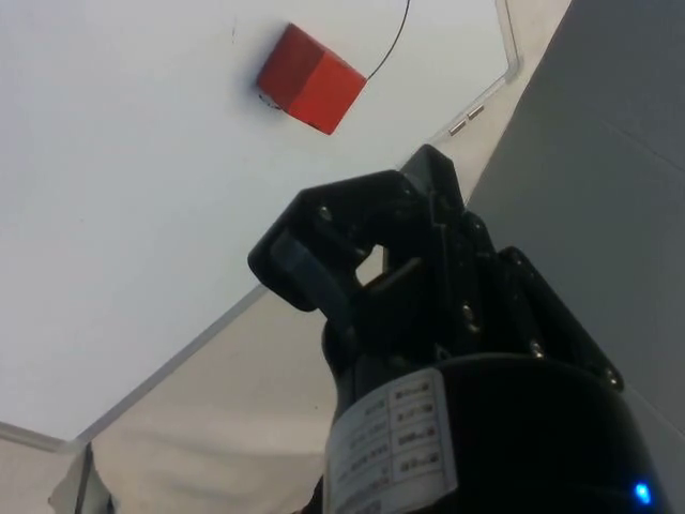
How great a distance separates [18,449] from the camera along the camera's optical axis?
0.601 meters

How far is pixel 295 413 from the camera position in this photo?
0.846m

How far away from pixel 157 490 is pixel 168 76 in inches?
20.45

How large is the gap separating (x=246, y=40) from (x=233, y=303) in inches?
10.42

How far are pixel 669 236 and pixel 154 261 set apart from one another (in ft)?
1.481

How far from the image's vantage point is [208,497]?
2.774 ft

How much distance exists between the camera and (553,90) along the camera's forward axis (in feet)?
2.207

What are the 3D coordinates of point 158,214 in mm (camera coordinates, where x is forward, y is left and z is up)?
(520, 148, 43)

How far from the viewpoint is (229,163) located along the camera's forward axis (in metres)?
0.526

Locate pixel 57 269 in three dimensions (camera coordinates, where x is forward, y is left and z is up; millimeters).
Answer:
(499, 219, -1)

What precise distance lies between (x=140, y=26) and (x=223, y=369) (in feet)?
1.263

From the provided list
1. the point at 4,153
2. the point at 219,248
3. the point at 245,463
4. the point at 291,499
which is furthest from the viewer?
the point at 291,499

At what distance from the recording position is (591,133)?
2.104 feet

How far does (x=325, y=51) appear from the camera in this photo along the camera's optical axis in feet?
1.449

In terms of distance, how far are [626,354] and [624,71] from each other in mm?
269

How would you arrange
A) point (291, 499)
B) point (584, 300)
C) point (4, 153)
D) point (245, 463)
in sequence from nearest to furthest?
point (4, 153), point (584, 300), point (245, 463), point (291, 499)

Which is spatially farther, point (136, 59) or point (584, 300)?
point (584, 300)

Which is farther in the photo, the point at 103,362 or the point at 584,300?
the point at 584,300

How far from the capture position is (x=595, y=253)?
0.654 metres

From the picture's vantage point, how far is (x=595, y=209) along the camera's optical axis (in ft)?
2.126

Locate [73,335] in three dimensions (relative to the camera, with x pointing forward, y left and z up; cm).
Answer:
(55.0, 22.7, -5.6)

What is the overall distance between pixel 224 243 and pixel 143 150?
12.8 cm
